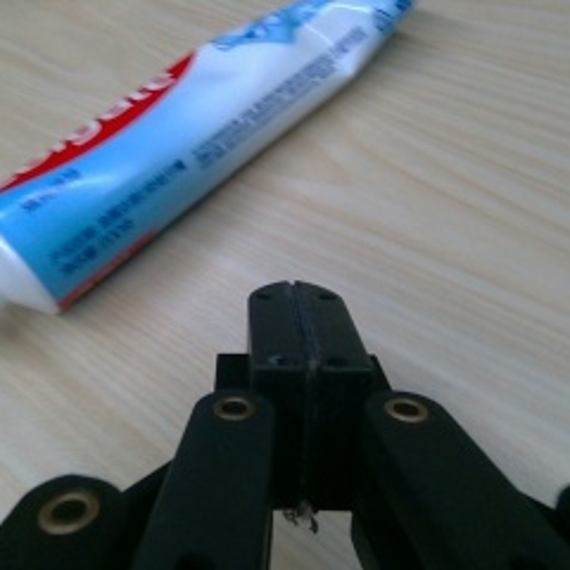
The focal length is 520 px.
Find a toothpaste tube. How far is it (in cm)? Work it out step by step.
Pixel: (174, 155)
Endpoints: (125, 100), (197, 203)
Apparent size = √((197 - 125)² + (203 - 100)²) = 126 px
Actual size ≈ 3.8 cm
Distance from the camera = focal length · actual size / apparent size = 520 · 3.8 / 126 = 15.7 cm
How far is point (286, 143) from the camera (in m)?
0.185
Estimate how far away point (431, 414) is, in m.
0.068
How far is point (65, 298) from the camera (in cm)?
14.2
